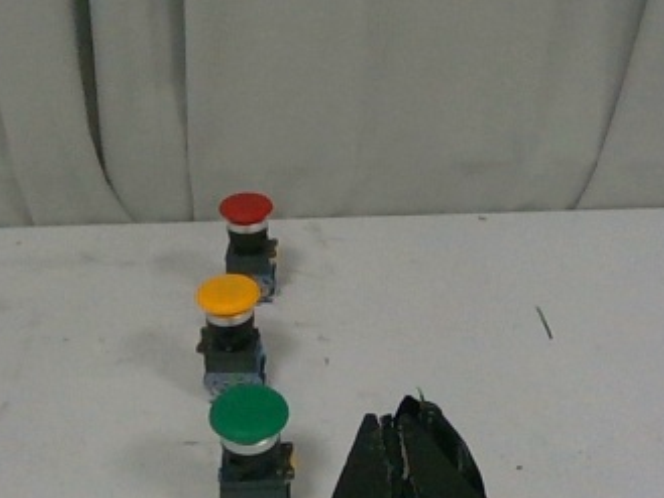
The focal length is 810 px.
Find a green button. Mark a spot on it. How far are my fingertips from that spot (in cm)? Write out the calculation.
Where the fingertips would meet: at (355, 430), depth ~ 10.0 cm
Green button: at (247, 412), depth ~ 38.1 cm
Forward = object depth - fingertip depth = 38.1 - 10.0 = 28.1 cm
Right of the fingertips ~ -2.9 cm
Down from the fingertips ~ 5.4 cm
Total distance = sqrt(forward**2 + right**2 + down**2) = sqrt(28.1**2 + (-2.9)**2 + 5.4**2) = 28.8 cm
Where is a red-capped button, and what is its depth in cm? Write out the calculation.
Location: (243, 208)
Edge pixels: (218, 208), (271, 208)
Size in the image = 271 - 218 = 53 px
Actual size ~ 3.7 cm
Depth = focal length * actual size / size in the image = 810 * 3.7 / 53 = 56.5 cm
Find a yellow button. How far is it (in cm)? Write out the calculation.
Location: (225, 295)
Edge pixels: (196, 296), (259, 296)
Size in the image = 259 - 196 = 63 px
Actual size ~ 3.7 cm
Depth = focal length * actual size / size in the image = 810 * 3.7 / 63 = 47.6 cm
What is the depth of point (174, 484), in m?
0.444
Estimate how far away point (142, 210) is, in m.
0.702
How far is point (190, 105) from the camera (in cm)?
62.9
